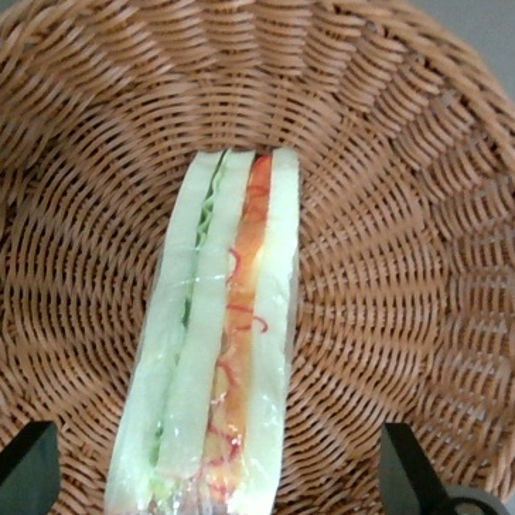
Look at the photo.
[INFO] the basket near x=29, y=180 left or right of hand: Left
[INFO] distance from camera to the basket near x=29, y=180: 10.1 in
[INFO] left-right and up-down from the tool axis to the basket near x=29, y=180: 3.8 in to the left, then 2.8 in up
